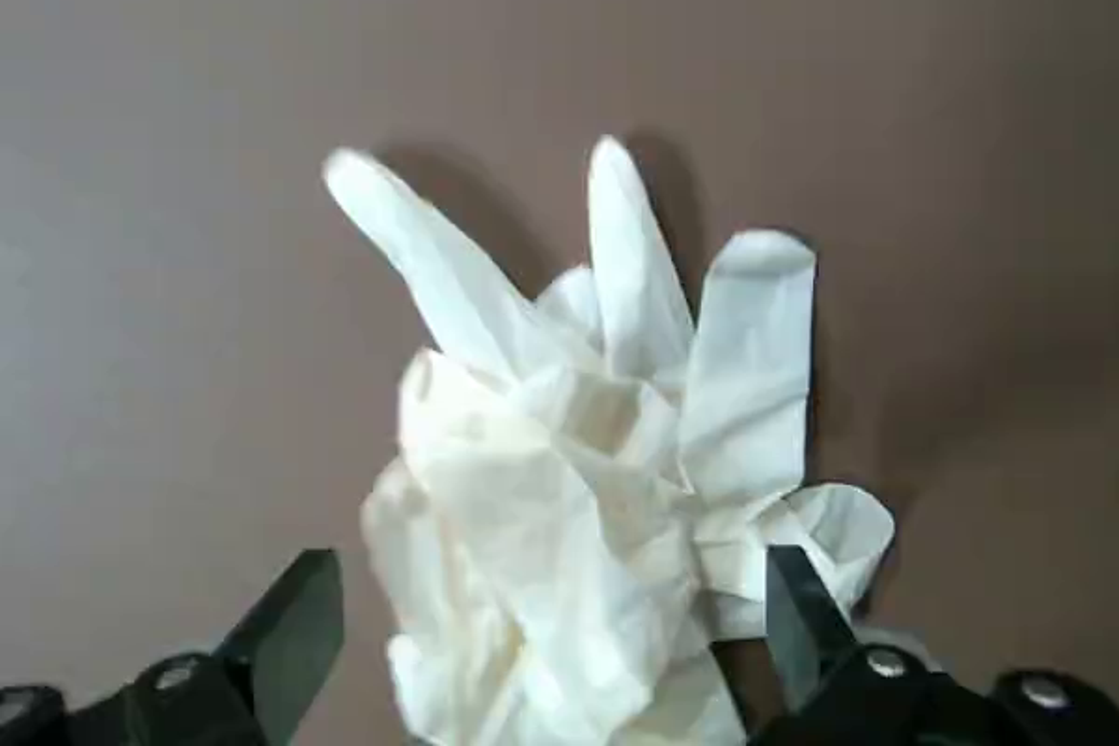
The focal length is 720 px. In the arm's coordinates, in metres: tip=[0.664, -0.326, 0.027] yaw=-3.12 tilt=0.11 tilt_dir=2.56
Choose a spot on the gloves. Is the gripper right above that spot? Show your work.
Gloves: at (579, 483)
Spot straight below the gripper: (559, 554)
Offset right in the image ≈ 0.004 m
Offset up in the image ≈ 0.015 m
Image right, in the arm's axes = (cos(yaw), sin(yaw)) = (cos(-3.12), sin(-3.12)) = (-1.000, -0.022)
Image up, in the arm's axes = (-sin(yaw), cos(yaw)) = (0.022, -1.000)
Move = offset right × image right + offset up × image up = 0.004 × (-1.000, -0.022) + 0.015 × (0.022, -1.000) = (-0.004, -0.015) m
Goal = tip + move = (0.664, -0.326) + (-0.004, -0.015) = (0.660, -0.341) m
Length of the move = √((-0.004)² + (-0.015)²) = 0.016 m
Lined up (within 0.02 m)? 0.016 < 0.02, so yes
